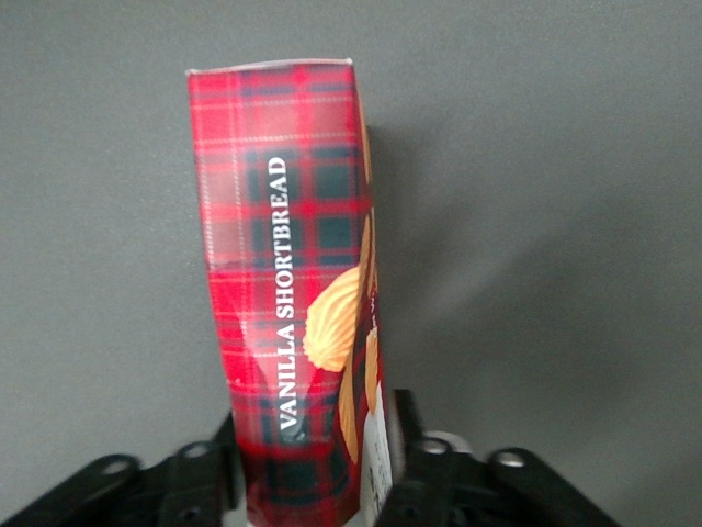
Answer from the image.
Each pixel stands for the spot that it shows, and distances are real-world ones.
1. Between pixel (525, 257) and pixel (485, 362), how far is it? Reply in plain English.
About 5.6 cm, straight-line.
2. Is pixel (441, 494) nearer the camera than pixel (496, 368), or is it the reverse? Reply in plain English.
Pixel (441, 494) is the nearer one.
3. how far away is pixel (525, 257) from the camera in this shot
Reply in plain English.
Looks like 20.4 cm.
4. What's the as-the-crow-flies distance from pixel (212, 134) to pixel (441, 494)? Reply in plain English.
Best guess: 9.4 cm.
